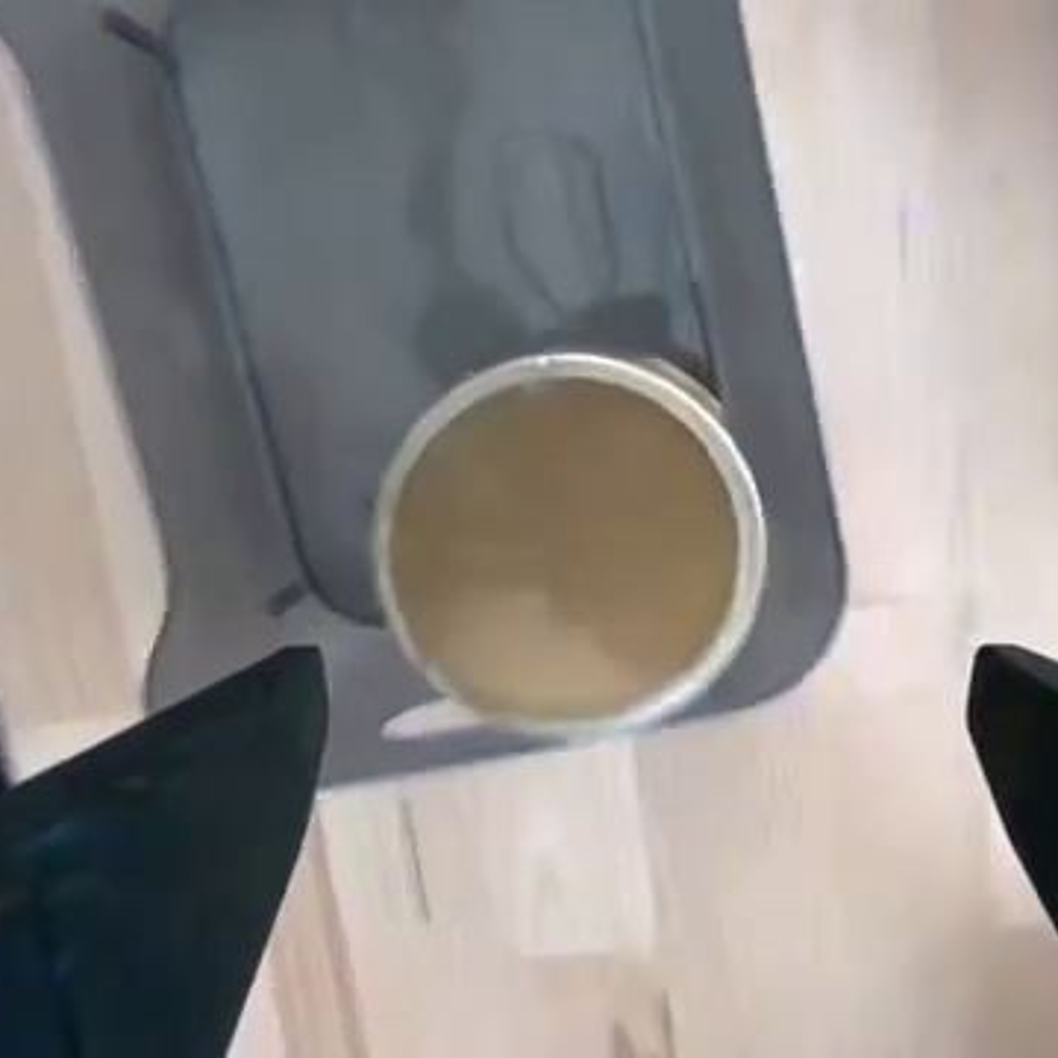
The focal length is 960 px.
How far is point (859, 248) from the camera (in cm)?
24.0
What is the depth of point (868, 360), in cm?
24.5
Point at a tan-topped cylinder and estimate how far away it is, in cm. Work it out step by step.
Position in the image: (568, 542)
Edge pixels: (374, 546), (765, 546)
Span in pixels = 765 − 374 = 391 px
True span ≈ 5.7 cm
Distance from the camera = focal length × true span / span in pixels = 960 × 5.7 / 391 = 14.0 cm
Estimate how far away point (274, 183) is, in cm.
24.8
